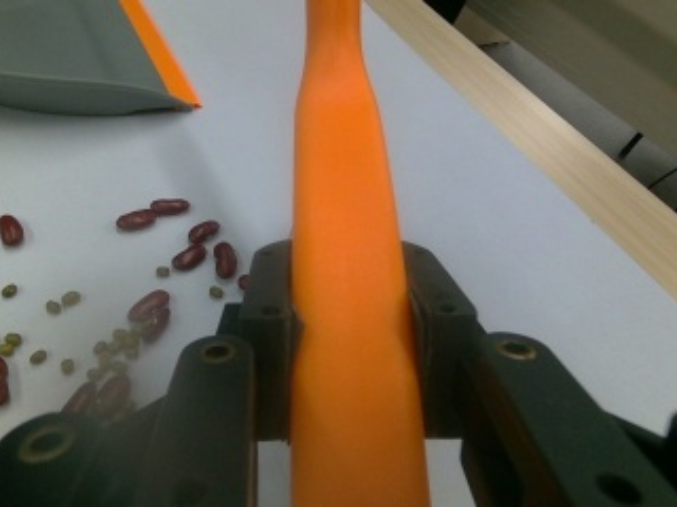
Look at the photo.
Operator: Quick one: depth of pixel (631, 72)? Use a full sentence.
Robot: The scene depth at pixel (631, 72) is 1154 millimeters.
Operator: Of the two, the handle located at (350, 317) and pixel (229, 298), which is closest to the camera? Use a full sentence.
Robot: The nearer to the camera, of the handle located at (350, 317) and pixel (229, 298), is the handle located at (350, 317).
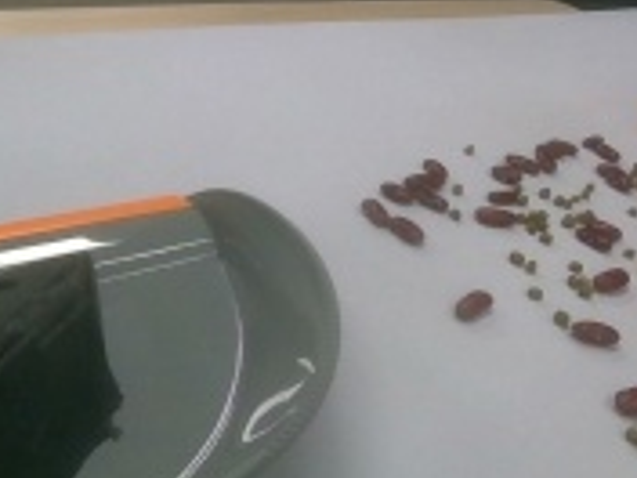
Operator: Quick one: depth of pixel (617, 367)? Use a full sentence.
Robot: The scene depth at pixel (617, 367) is 242 millimeters.
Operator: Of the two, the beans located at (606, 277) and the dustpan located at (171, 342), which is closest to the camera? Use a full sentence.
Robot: The nearer to the camera, of the beans located at (606, 277) and the dustpan located at (171, 342), is the dustpan.
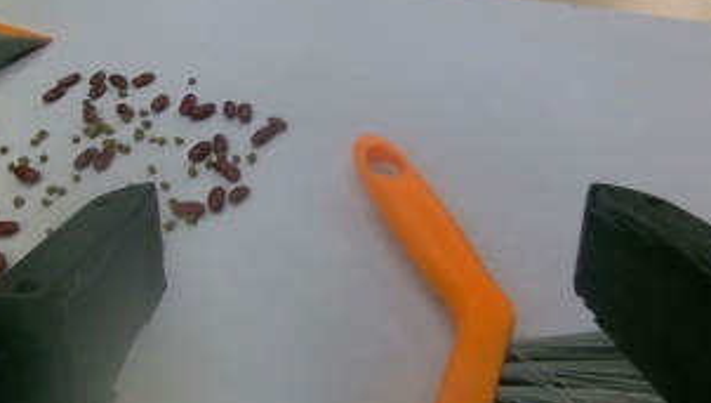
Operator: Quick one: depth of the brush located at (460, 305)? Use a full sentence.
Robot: The scene depth at the brush located at (460, 305) is 186 millimeters.
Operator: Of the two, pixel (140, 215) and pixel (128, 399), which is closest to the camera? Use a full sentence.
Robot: The nearer to the camera, of pixel (140, 215) and pixel (128, 399), is pixel (140, 215).
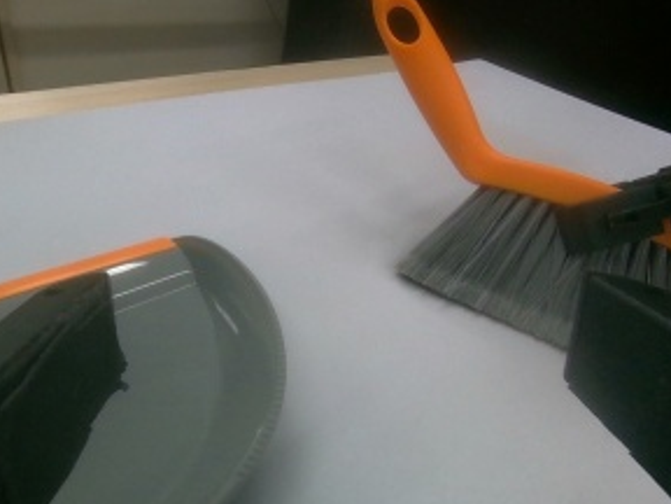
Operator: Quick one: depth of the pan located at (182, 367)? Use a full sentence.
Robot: The scene depth at the pan located at (182, 367) is 194 millimeters.
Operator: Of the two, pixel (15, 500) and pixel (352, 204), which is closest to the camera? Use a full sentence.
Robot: The nearer to the camera, of pixel (15, 500) and pixel (352, 204), is pixel (15, 500).
